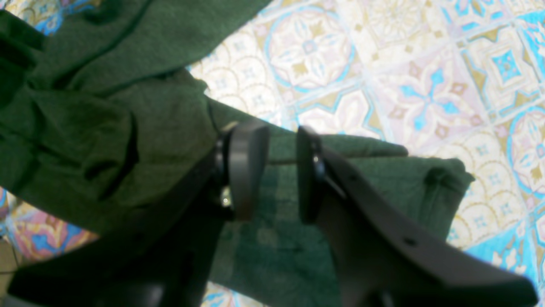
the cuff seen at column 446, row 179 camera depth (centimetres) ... 20.8
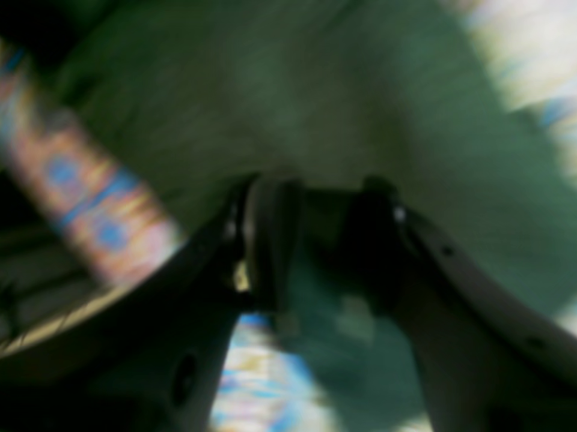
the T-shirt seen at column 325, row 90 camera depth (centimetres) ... 15.9
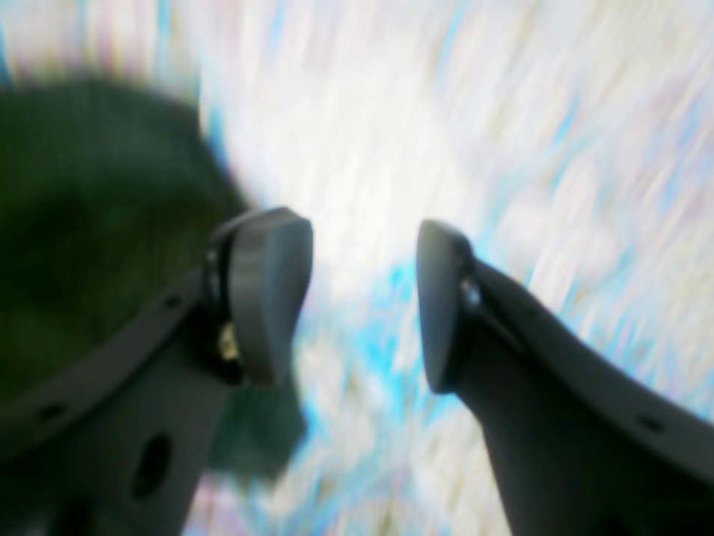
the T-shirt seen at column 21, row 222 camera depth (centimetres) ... 17.7
